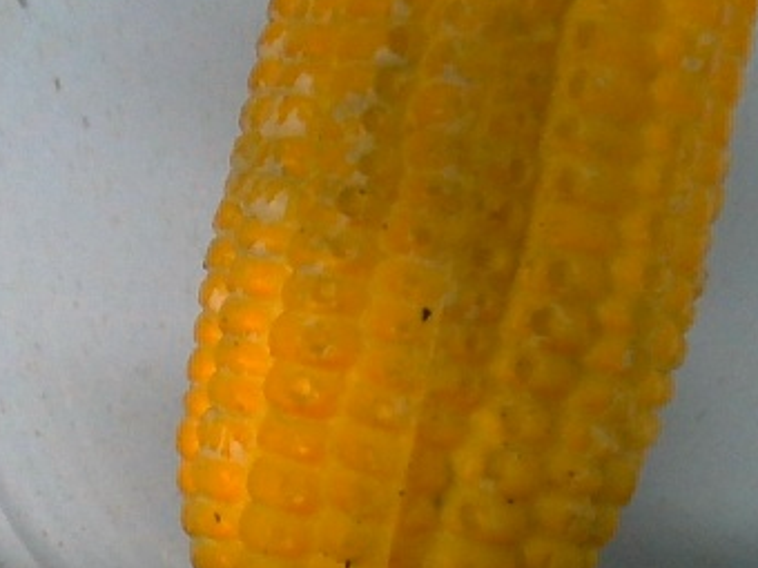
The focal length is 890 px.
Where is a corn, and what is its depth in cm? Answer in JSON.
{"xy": [471, 199], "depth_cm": 7.3}
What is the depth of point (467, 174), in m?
0.073
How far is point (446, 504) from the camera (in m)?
0.075
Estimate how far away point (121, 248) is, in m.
0.132
